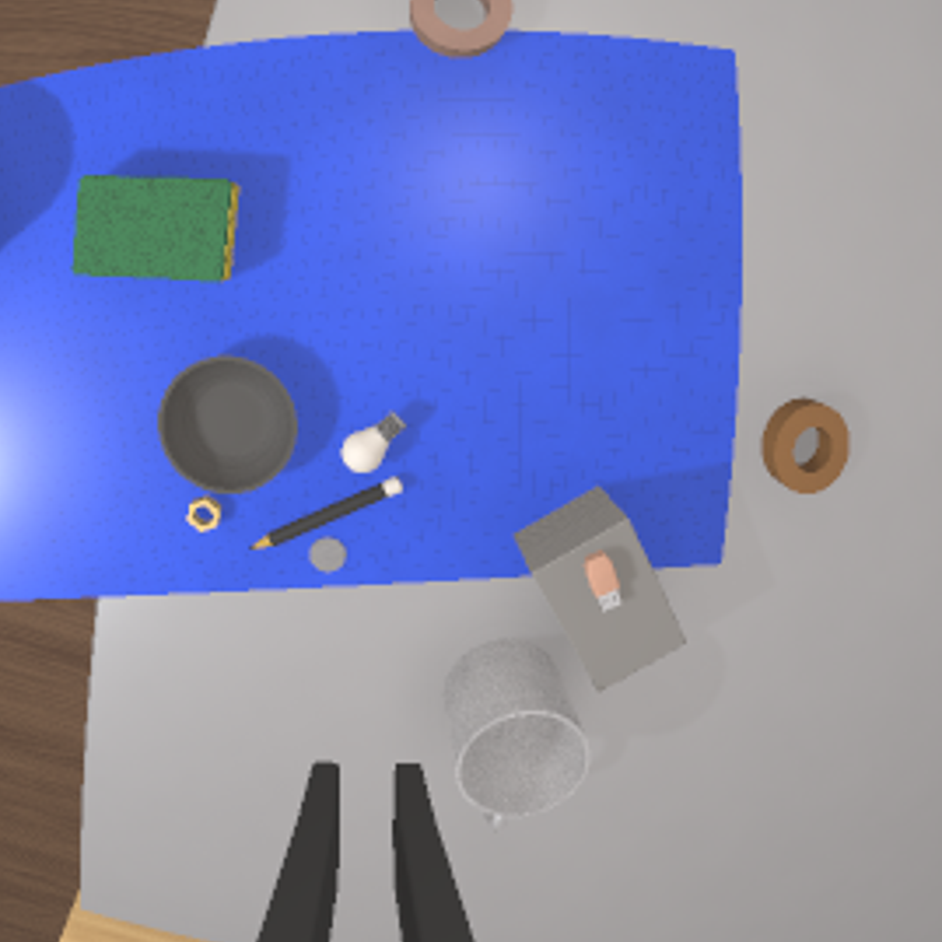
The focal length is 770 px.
In the approach direction, what's the distance between the fingertips and the box at (576,600)?
A: 25.6 centimeters B: 17.0 centimeters C: 11.3 centimeters D: 7.5 centimeters
=> A: 25.6 centimeters
Tell me whether the roll of tape at (460,36) is left or right of the end effector.
A: left B: right
=> B: right
Which gripper-frame move puts the fingers right at the sponge at (155,225)?
A: left: 11.9 centimeters; down: 12.9 centimeters; forward: 29.6 centimeters B: right: 11.9 centimeters; down: 12.9 centimeters; forward: 29.6 centimeters C: left: 11.9 centimeters; up: 12.9 centimeters; forward: 29.6 centimeters D: right: 11.9 centimeters; up: 12.9 centimeters; forward: 29.6 centimeters
=> C: left: 11.9 centimeters; up: 12.9 centimeters; forward: 29.6 centimeters
Please say if the box at (576,600) is on the left or right of the tool.
A: right B: left
=> A: right
sideways move needed to align with the bowl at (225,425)?
A: right: 8.8 centimeters B: left: 8.8 centimeters
=> B: left: 8.8 centimeters
